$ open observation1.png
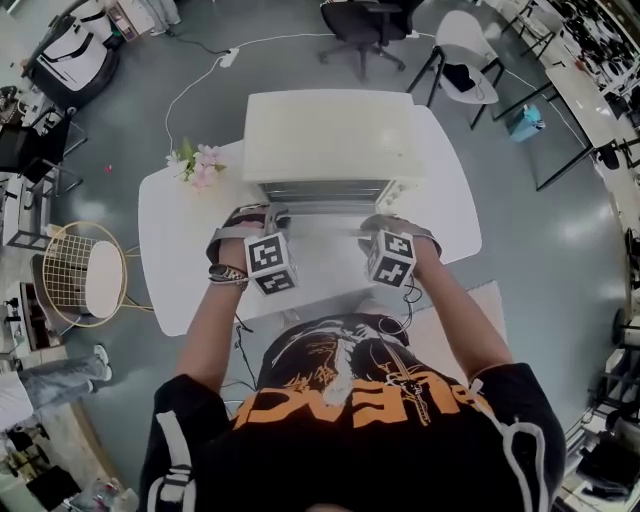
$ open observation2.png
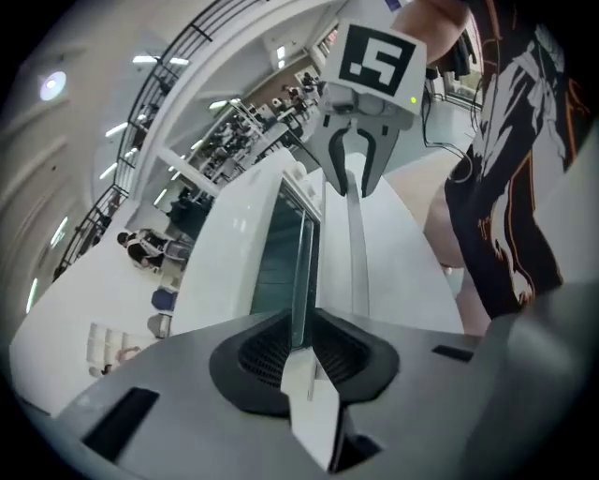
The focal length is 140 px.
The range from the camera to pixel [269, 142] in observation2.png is 174.7 cm.
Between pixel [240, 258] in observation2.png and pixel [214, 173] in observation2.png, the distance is 415.5 cm.
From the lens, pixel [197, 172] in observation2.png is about 296.2 cm away.
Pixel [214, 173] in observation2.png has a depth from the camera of 322.0 cm.
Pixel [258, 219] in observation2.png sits 19.1 cm from the camera.
